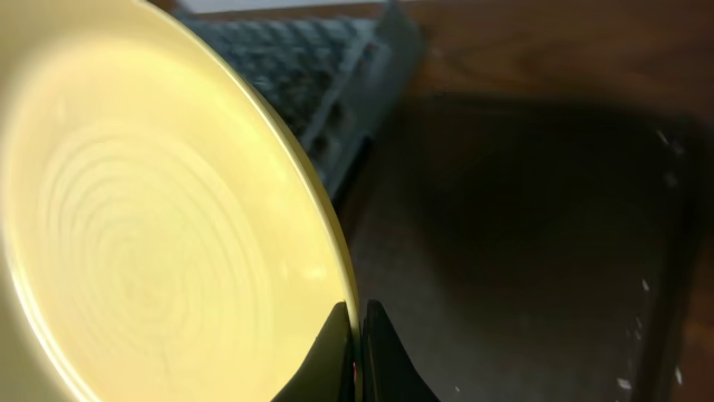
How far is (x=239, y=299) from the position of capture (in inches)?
4.34

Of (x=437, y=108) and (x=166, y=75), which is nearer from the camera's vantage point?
(x=166, y=75)

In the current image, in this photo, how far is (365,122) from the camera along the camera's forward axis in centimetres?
42.8

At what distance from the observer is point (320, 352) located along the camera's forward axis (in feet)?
0.218

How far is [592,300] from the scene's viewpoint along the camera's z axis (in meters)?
0.289

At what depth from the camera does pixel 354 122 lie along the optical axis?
1.367 ft

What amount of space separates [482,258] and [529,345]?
0.082 meters

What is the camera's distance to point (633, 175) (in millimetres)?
311

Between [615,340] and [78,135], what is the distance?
0.353m

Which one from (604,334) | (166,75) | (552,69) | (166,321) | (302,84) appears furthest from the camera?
(302,84)

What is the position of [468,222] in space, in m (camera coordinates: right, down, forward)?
(0.114, 0.023, 0.361)

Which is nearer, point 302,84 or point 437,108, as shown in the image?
point 437,108

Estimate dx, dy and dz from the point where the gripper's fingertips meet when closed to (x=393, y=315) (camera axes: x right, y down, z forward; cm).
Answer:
(3.9, 8.0, 26.5)

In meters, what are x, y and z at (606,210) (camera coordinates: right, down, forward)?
(0.218, 0.010, 0.310)

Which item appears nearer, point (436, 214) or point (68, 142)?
point (68, 142)

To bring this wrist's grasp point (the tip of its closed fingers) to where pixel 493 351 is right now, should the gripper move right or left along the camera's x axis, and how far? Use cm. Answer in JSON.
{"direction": "right", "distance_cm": 12.0}

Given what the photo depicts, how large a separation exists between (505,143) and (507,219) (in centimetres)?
8.4

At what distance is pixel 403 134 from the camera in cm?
43.9

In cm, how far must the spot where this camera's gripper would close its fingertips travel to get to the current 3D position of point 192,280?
5.5

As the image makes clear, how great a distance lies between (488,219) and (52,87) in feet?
1.097

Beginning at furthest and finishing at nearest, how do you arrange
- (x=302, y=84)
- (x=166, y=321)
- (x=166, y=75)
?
(x=302, y=84) → (x=166, y=321) → (x=166, y=75)

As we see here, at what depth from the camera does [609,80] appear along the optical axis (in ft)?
1.164

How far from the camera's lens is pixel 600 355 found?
0.898ft

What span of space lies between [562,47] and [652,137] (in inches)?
5.54

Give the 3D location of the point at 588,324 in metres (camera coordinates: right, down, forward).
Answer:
(0.186, 0.099, 0.285)

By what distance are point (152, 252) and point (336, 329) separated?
7.3 centimetres

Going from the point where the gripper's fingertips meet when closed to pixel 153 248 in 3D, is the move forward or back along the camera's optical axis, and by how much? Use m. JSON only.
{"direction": "forward", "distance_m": 0.019}
